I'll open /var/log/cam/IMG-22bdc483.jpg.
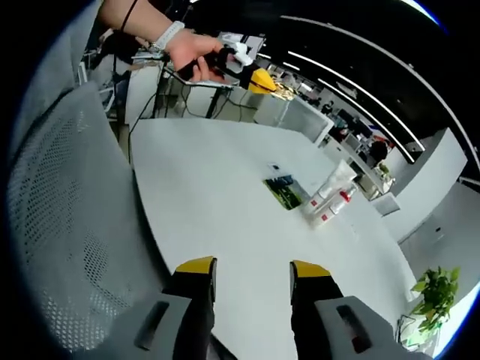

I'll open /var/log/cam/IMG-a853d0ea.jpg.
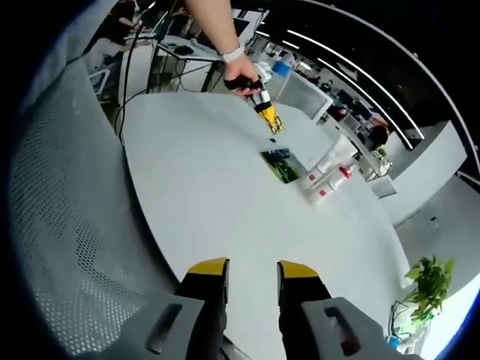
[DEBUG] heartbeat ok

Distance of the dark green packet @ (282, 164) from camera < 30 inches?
yes

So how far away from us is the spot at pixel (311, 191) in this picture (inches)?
15.8 inches

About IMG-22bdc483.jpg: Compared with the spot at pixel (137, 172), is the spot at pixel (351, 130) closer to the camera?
no

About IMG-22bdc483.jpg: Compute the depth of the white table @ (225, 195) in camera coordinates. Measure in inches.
14.1 inches

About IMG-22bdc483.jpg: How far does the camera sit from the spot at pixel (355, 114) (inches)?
169.6 inches

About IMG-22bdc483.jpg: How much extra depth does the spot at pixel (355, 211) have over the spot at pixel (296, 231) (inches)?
10.6 inches

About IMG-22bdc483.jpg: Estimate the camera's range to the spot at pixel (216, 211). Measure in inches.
12.4 inches

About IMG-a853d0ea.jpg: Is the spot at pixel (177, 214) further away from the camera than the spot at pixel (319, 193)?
no

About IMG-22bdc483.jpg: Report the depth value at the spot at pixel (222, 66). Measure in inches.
8.8 inches

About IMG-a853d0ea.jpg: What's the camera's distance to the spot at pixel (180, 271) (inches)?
7.2 inches

